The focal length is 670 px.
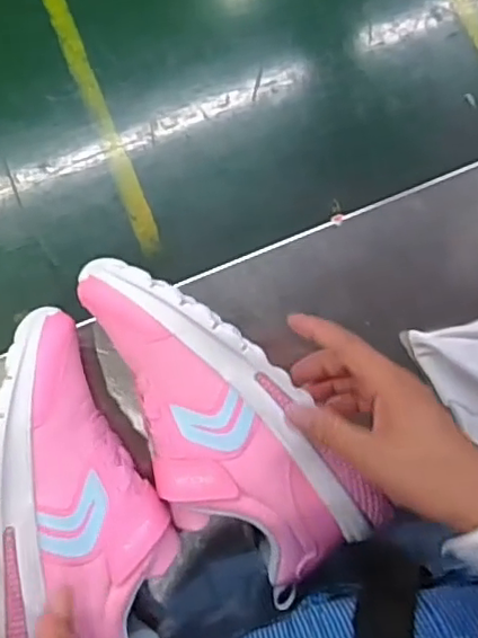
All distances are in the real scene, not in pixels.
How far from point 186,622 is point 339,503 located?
173mm

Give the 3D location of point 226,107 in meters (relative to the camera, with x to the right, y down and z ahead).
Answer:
(-0.011, -0.188, 0.577)

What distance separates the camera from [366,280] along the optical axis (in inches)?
22.07

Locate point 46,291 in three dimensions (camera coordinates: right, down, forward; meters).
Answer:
(-0.161, -0.023, 0.545)

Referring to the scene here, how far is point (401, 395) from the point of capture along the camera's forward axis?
16.16 inches

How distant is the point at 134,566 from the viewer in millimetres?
444

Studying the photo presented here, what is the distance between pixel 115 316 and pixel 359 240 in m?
0.213

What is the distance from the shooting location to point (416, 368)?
0.554 metres

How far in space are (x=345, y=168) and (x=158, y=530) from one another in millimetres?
330

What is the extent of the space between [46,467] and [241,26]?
1.387 feet

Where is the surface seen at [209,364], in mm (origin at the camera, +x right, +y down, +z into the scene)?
(-21, 27, 441)

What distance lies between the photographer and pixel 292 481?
458 mm

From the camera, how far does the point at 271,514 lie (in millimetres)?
458

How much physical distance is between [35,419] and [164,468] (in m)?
0.092

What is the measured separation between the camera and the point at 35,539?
1.396 feet

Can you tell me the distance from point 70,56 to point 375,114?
279 mm

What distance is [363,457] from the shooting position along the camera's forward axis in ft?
1.356

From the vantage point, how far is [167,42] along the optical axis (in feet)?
1.909
